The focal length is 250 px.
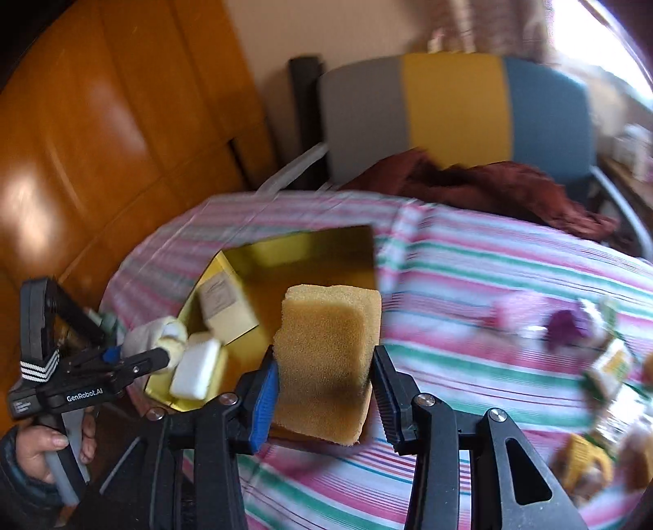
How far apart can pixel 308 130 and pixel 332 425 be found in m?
1.218

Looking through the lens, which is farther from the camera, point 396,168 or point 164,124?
point 164,124

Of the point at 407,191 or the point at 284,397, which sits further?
the point at 407,191

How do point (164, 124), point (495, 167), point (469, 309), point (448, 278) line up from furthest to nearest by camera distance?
point (164, 124), point (495, 167), point (448, 278), point (469, 309)

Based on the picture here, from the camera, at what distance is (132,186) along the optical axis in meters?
0.715

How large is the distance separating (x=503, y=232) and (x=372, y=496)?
0.411 metres

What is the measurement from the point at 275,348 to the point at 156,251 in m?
0.779

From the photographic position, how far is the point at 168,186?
861 mm

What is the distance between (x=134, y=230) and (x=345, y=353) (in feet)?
3.428

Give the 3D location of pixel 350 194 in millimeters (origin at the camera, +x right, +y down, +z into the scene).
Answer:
(57, -202, 528)

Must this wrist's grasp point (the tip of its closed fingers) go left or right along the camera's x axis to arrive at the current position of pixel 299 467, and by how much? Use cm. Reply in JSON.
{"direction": "left", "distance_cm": 2.5}

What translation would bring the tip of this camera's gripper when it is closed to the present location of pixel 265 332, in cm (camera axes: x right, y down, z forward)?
(-8.0, 2.5, 19.0)

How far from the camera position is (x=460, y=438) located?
6.1 centimetres

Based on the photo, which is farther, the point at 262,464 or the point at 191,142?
the point at 191,142

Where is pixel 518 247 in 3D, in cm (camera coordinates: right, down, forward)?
(30.2, -6.0, 30.5)

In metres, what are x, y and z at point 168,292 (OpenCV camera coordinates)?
(-0.342, 0.014, 0.475)

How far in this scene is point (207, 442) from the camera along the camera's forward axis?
5.4cm

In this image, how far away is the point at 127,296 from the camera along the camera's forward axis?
1.750ft

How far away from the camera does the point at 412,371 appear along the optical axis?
0.767 feet

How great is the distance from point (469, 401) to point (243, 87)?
5.170ft

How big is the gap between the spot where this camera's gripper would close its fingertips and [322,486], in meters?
0.150

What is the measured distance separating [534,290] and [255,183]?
1.361 metres

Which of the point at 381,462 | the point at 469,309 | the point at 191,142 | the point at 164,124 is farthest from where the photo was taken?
the point at 191,142

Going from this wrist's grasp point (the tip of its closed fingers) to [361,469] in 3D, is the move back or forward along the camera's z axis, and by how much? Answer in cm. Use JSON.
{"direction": "forward", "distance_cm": 4.9}

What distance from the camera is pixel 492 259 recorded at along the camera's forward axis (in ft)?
0.998

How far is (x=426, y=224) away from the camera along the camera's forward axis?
1.294ft

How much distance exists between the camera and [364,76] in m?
0.706
